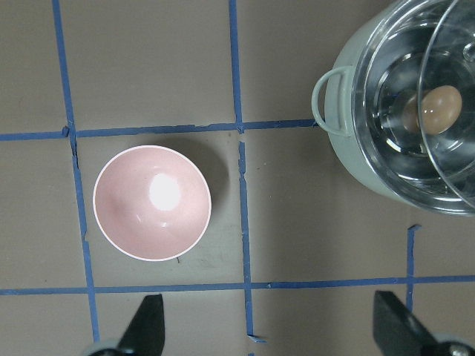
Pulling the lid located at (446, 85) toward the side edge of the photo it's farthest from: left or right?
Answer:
left
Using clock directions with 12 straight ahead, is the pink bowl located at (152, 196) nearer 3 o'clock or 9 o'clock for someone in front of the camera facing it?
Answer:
3 o'clock
